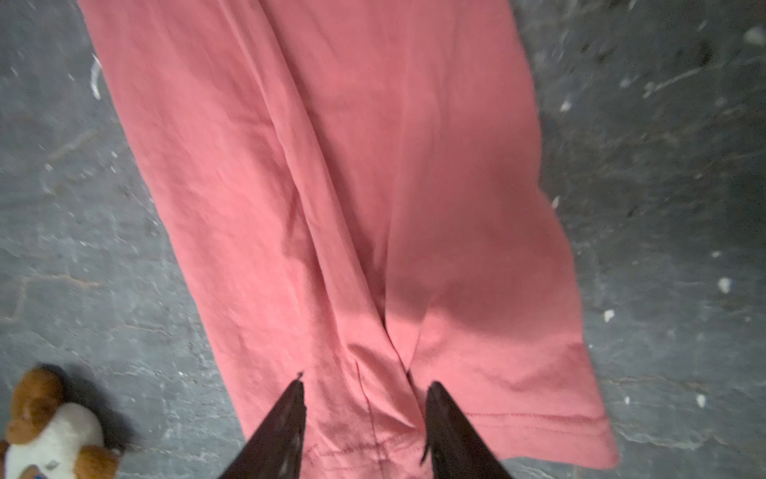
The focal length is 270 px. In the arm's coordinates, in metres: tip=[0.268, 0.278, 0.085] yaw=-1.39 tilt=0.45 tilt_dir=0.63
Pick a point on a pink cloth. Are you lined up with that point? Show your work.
Pink cloth: pixel (333, 130)
Spot straight below the gripper: (385, 328)
Error right in the image ≈ -0.028 m
Error up in the image ≈ 0.103 m
Image right, in the arm's axes = (cos(yaw), sin(yaw)) = (cos(-1.39), sin(-1.39)) = (0.180, -0.984)
Image up, in the arm's axes = (-sin(yaw), cos(yaw)) = (0.984, 0.180)
Move = error right × image right + error up × image up = -0.028 × (0.180, -0.984) + 0.103 × (0.984, 0.180) = (0.096, 0.046) m
New position = tip + move = (0.268, 0.278) + (0.096, 0.046) = (0.364, 0.324) m
Distance to move = √(0.096² + 0.046²) = 0.106 m
Lined up (within 0.02 m)? 0.106 ≥ 0.02, so no
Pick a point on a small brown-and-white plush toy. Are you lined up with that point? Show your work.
Small brown-and-white plush toy: pixel (52, 446)
Spot straight below the gripper: (385, 328)
Error right in the image ≈ -0.231 m
Error up in the image ≈ -0.089 m
Image right, in the arm's axes = (cos(yaw), sin(yaw)) = (cos(-1.39), sin(-1.39)) = (0.180, -0.984)
Image up, in the arm's axes = (-sin(yaw), cos(yaw)) = (0.984, 0.180)
Move = error right × image right + error up × image up = -0.231 × (0.180, -0.984) + (-0.089) × (0.984, 0.180) = (-0.129, 0.211) m
New position = tip + move = (0.268, 0.278) + (-0.129, 0.211) = (0.139, 0.489) m
Distance to move = √((-0.129)² + 0.211²) = 0.247 m
Lined up (within 0.02 m)? 0.247 ≥ 0.02, so no
